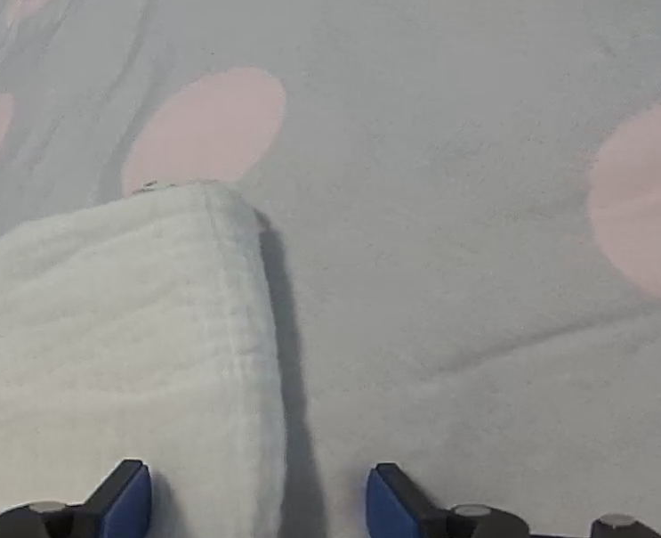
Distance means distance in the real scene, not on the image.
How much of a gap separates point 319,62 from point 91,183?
0.111 m

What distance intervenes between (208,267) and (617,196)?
119mm

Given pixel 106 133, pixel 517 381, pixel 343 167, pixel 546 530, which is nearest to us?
pixel 546 530

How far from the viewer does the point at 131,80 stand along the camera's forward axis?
307 mm

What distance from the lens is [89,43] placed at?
0.348 m

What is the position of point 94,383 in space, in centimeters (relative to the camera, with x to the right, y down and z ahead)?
(-6.7, 3.2, 18.1)

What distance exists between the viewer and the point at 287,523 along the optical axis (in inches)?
6.50

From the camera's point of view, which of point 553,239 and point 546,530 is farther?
point 553,239

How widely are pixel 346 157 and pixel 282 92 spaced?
0.174ft

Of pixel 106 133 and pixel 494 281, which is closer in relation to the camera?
pixel 494 281

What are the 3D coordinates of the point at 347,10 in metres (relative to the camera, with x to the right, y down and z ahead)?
(0.009, -0.109, 0.268)

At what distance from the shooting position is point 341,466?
0.168 m

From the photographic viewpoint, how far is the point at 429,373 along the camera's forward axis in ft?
0.565

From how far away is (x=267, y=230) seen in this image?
216 mm

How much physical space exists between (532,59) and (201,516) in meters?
0.178

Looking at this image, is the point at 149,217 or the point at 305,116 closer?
the point at 149,217

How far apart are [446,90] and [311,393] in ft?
0.370

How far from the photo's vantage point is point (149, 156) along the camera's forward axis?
26.8 cm

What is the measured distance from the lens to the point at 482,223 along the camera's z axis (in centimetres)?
18.9

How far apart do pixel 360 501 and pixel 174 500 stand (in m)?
0.047

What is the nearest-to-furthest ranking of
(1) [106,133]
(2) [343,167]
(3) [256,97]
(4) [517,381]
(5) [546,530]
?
(5) [546,530]
(4) [517,381]
(2) [343,167]
(3) [256,97]
(1) [106,133]

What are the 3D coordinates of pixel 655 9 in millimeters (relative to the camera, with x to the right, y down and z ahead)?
(117, -94, 207)

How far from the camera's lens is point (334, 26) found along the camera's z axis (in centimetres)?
26.6
